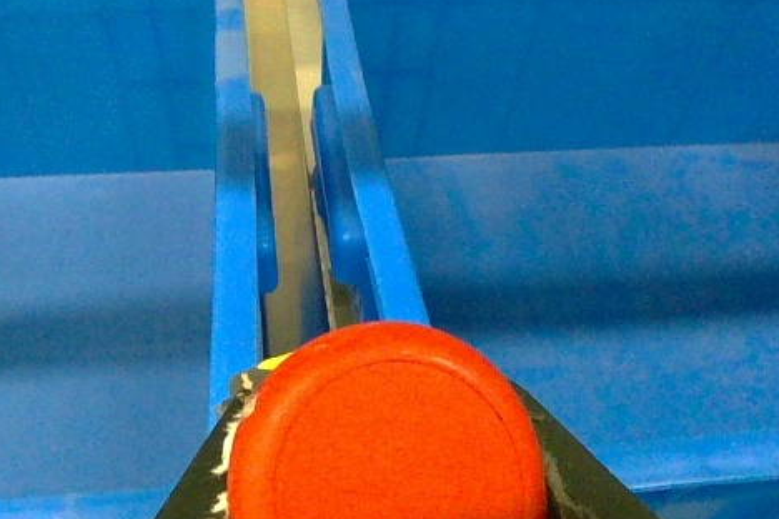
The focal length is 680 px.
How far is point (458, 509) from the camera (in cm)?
7.0
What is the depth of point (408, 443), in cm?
7.1
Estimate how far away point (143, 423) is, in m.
0.37
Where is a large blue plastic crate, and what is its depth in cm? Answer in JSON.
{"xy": [24, 265], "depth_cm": 43.0}
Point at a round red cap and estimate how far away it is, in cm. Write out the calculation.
Pixel: (390, 498)
Opposite edges: (228, 483), (543, 483)
Span in the image = 543 - 228 = 315 px
True span ≈ 3.4 cm
Distance = focal length * true span / span in the image = 680 * 3.4 / 315 = 7.3 cm
